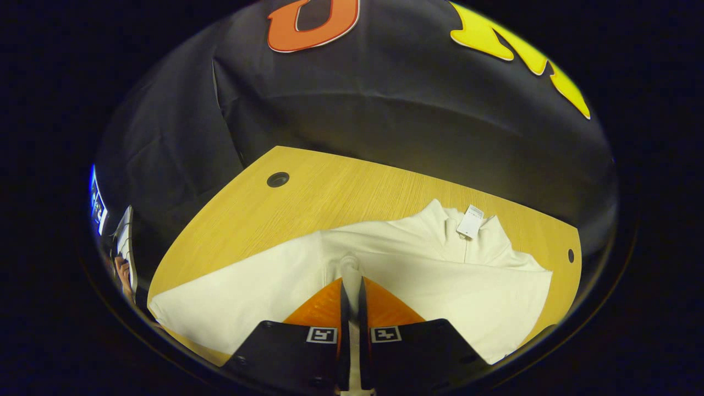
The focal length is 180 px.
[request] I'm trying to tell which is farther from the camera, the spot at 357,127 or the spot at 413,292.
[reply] the spot at 357,127
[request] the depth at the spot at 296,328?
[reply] 6.6 centimetres
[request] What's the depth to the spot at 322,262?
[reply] 21.9 centimetres
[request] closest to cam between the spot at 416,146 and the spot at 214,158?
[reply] the spot at 416,146
